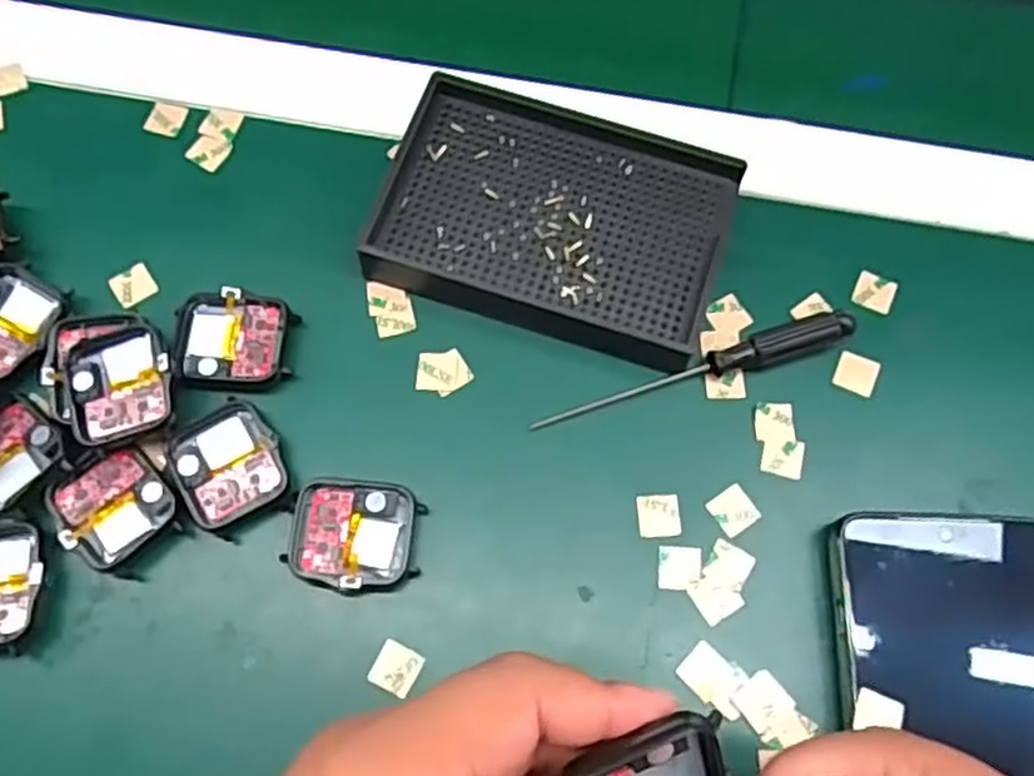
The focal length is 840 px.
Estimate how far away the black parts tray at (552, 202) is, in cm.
34.6
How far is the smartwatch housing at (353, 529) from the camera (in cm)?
30.5
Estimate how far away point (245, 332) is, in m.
0.32
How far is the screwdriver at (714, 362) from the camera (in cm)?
32.7
